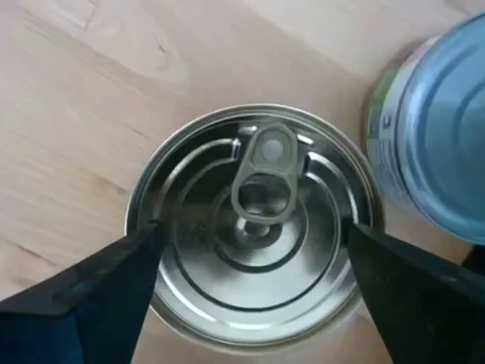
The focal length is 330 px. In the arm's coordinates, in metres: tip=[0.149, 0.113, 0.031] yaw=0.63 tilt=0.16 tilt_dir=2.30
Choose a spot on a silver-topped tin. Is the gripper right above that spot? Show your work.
Silver-topped tin: pixel (472, 126)
Spot straight below the gripper: (252, 195)
Gap right in the picture ≈ 0.081 m
Gap up in the picture ≈ 0.036 m
Picture right, in the arm's axes = (cos(yaw), sin(yaw)) = (cos(0.63), sin(0.63)) = (0.808, 0.589)
Picture up, in the arm's axes = (-sin(yaw), cos(yaw)) = (-0.589, 0.808)
Move = gap right × picture right + gap up × picture up = 0.081 × (0.808, 0.589) + 0.036 × (-0.589, 0.808) = (0.044, 0.077) m
New position = tip + move = (0.149, 0.113) + (0.044, 0.077) = (0.193, 0.190) m
Distance to move = √(0.044² + 0.077²) = 0.089 m
Lined up (within 0.02 m)? 0.089 ≥ 0.02, so no
